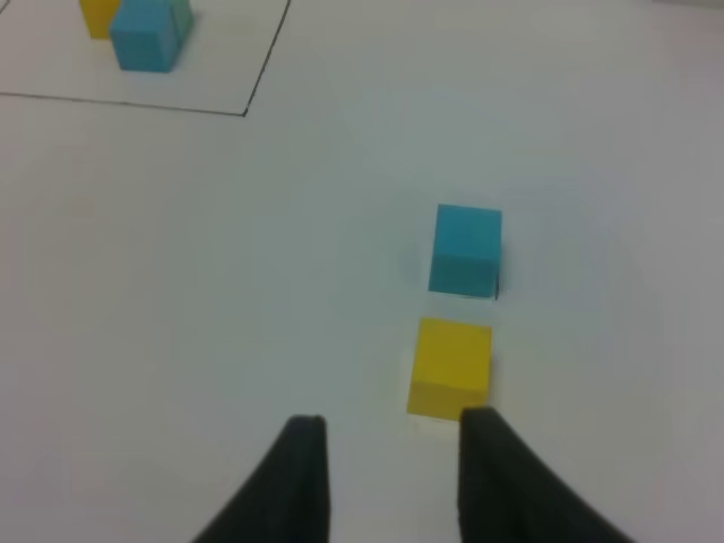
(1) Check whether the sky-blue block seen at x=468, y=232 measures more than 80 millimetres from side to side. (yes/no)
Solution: No.
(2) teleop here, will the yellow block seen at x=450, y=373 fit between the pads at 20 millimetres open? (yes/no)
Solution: No.
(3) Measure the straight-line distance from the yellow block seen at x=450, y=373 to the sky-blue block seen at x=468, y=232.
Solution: In the real scene, the yellow block seen at x=450, y=373 and the sky-blue block seen at x=468, y=232 are separated by 100 millimetres, point to point.
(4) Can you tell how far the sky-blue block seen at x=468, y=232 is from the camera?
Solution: The scene depth at the sky-blue block seen at x=468, y=232 is 419 millimetres.
